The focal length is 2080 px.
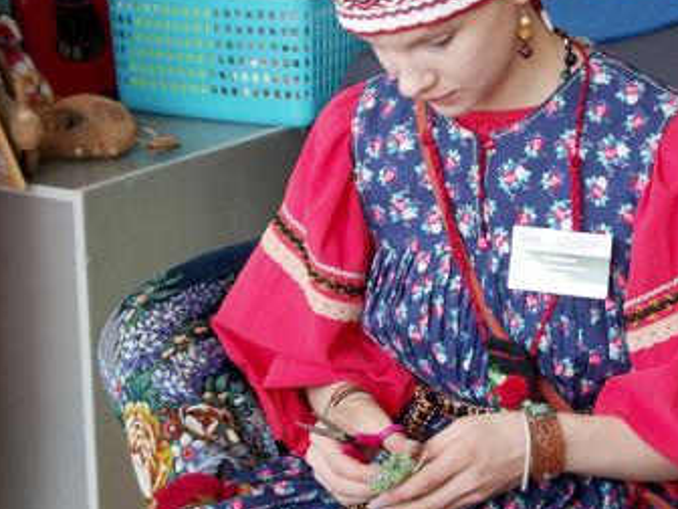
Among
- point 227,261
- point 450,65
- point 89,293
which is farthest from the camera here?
point 89,293

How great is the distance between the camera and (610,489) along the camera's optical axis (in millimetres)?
1928

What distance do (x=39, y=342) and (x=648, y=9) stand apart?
1.09 m

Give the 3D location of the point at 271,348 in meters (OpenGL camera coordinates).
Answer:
(-0.07, -0.09, -2.11)

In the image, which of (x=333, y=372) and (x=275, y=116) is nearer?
(x=333, y=372)

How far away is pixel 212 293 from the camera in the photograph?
2.24 m

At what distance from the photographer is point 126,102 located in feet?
11.1

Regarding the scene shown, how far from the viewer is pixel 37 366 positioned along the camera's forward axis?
10.0ft

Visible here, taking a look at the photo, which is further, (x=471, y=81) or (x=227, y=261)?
(x=227, y=261)

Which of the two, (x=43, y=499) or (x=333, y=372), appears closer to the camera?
(x=333, y=372)

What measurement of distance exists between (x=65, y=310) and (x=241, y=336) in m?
0.90

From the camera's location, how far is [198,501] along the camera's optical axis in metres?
2.04

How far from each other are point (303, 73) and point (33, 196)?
1.58 ft

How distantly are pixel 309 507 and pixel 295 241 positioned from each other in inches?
10.6

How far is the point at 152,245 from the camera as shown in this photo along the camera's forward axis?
3.04 metres

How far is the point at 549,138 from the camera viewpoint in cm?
195

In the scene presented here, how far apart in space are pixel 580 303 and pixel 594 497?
181mm

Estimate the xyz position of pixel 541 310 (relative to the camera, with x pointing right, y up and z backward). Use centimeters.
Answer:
(19, -5, -194)

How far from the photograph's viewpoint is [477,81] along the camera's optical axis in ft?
6.26

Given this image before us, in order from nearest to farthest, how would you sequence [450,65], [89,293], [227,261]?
[450,65]
[227,261]
[89,293]

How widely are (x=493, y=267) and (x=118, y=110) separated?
124 cm

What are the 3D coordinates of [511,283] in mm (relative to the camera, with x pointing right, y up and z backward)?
(161, -27, -1938)

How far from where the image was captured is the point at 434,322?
2.01m
